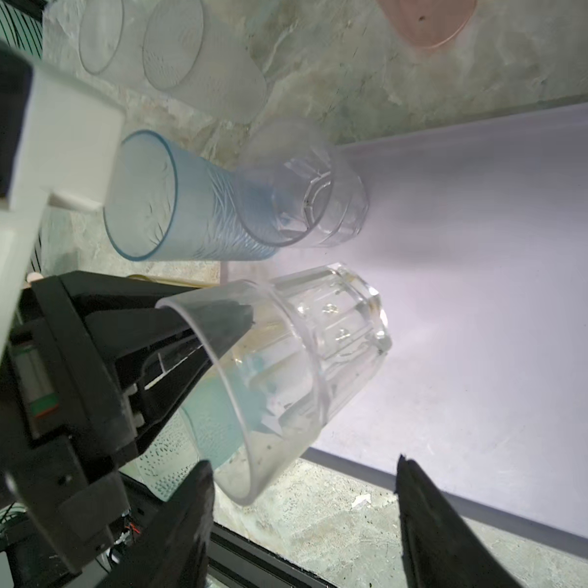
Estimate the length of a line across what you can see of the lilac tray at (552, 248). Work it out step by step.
Actual size ≈ 27.4 cm
Edges: (475, 518), (496, 119)
Size in pixels = √((496 − 475)² + (518 − 119)²) = 400 px
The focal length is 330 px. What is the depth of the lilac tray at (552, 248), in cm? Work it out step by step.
Distance from the camera = focal length × actual size / size in pixels = 330 × 27.4 / 400 = 22.6 cm
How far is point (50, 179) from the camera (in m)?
0.08
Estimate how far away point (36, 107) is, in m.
0.07
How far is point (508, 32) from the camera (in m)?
0.24
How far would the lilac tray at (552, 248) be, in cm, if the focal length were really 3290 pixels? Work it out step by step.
Distance from the camera = focal length × actual size / size in pixels = 3290 × 27.4 / 400 = 225.4 cm
